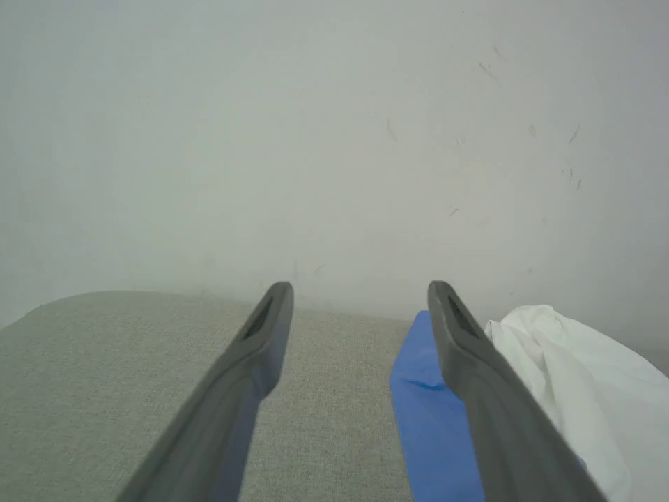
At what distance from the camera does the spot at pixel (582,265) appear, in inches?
21.1 inches
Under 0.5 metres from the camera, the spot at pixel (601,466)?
yes
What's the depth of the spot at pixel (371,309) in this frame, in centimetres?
60.6 centimetres
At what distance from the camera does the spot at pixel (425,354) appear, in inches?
13.8 inches
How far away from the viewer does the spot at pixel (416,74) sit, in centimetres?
44.9 centimetres
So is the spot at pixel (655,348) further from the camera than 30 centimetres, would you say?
yes
